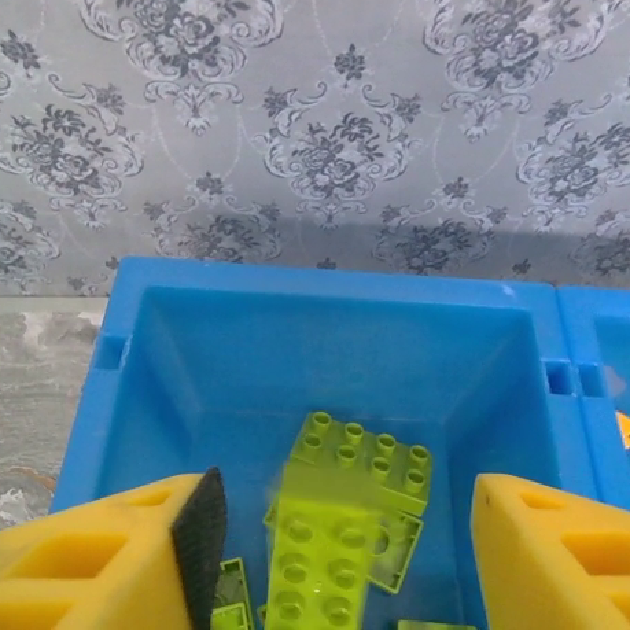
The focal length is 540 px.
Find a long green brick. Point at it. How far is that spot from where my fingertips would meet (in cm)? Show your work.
Where the fingertips would meet: at (345, 504), depth ≈ 9.3 cm
Long green brick: at (320, 553), depth ≈ 22.2 cm
Ahead = object depth - fingertip depth = 22.2 - 9.3 = 12.9 cm
Right of the fingertips ≈ -0.8 cm
Down from the fingertips ≈ 6.9 cm
Straight-line distance = √(ahead² + right² + down²) = √(12.9² + (-0.8)² + 6.9²) = 14.7 cm
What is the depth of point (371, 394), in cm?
24.5
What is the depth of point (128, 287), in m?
0.177
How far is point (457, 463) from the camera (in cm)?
25.1
